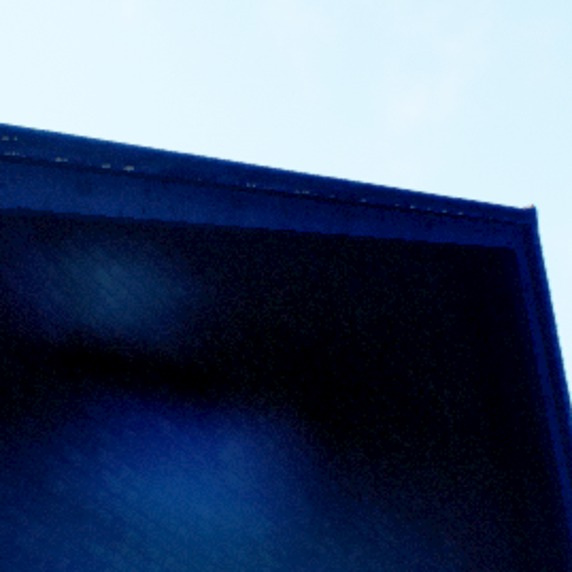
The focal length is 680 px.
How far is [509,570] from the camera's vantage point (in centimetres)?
691

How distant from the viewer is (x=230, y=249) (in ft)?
15.2

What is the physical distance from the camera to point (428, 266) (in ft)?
21.4

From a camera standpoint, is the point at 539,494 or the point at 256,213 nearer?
the point at 256,213

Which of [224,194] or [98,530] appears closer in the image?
[98,530]

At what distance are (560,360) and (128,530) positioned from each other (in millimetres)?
4653

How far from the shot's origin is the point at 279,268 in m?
4.97

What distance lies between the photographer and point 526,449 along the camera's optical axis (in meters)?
7.07

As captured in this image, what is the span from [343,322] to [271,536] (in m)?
1.77

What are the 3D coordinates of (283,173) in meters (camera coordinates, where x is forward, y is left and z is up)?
(4.17, 0.04, 0.64)

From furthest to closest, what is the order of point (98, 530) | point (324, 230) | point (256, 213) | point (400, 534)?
point (400, 534) → point (324, 230) → point (256, 213) → point (98, 530)

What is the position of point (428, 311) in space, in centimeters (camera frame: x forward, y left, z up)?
(642, -122, -25)

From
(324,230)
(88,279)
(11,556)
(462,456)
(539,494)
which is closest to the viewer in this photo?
(11,556)

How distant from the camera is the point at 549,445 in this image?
6712 millimetres

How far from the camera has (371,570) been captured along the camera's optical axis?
17.3 ft

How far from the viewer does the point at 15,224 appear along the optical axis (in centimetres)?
341

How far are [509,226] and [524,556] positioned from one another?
331 cm

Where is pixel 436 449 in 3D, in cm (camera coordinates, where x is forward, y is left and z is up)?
(622, -129, -145)

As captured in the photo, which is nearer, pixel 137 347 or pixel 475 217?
pixel 137 347

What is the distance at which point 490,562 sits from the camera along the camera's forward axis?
21.8ft

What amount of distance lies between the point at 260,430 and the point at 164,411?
844 millimetres

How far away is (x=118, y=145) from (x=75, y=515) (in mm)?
1915

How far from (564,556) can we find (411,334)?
271 cm
